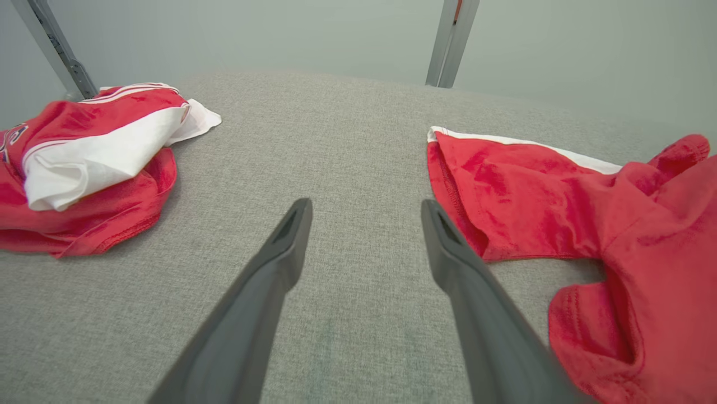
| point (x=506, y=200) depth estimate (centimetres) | 21.0 |
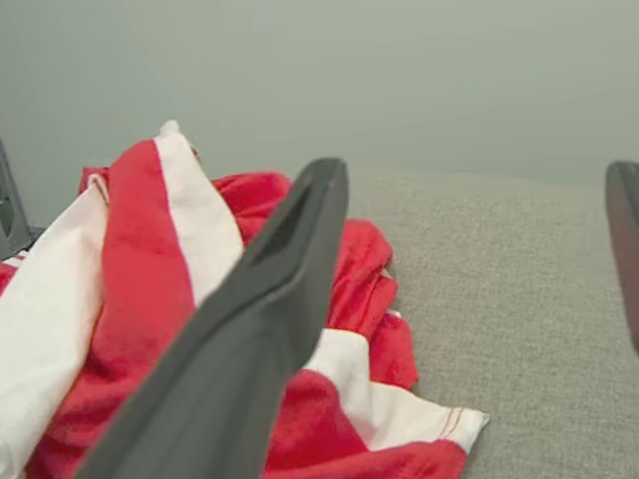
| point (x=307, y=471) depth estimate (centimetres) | 25.2 |
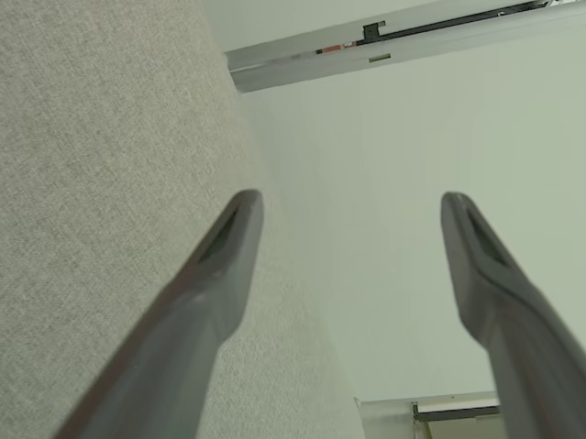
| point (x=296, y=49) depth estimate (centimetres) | 70.3 |
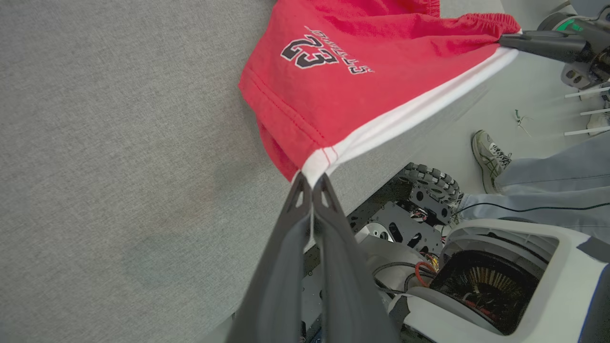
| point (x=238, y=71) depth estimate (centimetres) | 22.6 |
